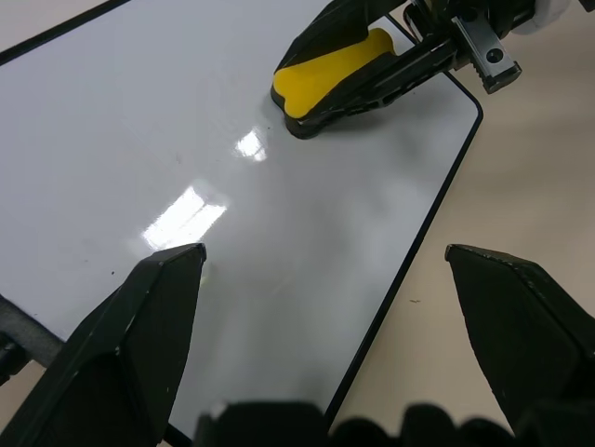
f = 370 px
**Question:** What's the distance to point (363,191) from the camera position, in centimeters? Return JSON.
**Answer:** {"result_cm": 18.2}

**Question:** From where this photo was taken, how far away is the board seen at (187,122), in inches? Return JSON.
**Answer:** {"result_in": 6.1}

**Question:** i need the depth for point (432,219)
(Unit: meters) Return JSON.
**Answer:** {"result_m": 0.192}

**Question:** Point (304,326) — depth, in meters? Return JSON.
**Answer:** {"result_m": 0.146}

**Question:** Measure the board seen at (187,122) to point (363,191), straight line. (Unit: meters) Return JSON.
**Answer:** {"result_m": 0.088}

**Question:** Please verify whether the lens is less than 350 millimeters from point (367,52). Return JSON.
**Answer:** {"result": true}

